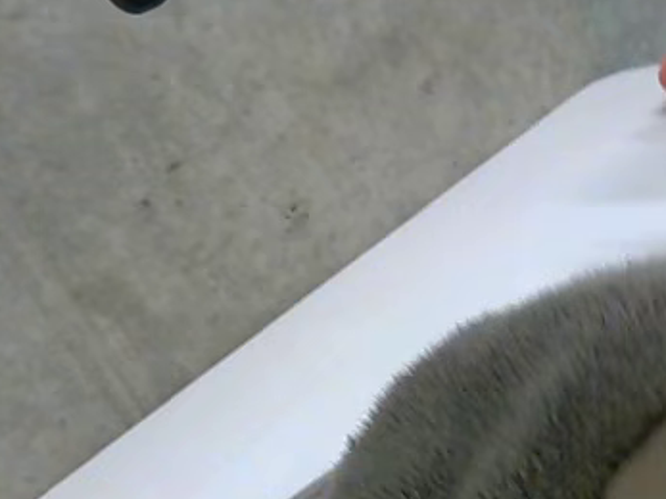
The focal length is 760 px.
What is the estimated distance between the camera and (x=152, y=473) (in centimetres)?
55.3

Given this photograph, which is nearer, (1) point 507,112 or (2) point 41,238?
(2) point 41,238

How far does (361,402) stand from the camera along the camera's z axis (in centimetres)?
47.6

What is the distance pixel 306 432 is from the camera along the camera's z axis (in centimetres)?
48.2

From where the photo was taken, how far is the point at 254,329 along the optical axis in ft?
2.329

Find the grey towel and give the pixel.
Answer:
[570,428]

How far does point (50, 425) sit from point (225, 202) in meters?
0.227

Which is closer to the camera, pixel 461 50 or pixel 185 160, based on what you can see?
pixel 185 160

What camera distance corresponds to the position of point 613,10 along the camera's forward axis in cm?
91.2

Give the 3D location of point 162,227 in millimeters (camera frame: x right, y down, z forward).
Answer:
(-145, -20, 668)

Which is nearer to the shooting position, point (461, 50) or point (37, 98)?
point (37, 98)

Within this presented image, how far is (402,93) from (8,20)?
366 millimetres

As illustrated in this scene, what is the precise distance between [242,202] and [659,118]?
15.29 inches

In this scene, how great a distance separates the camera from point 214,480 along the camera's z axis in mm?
490

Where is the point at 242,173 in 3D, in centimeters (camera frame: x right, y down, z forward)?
(-8.1, -7.0, 69.8)

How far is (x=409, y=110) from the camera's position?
778mm

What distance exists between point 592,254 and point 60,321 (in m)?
0.418

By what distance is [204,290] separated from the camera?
0.688 m
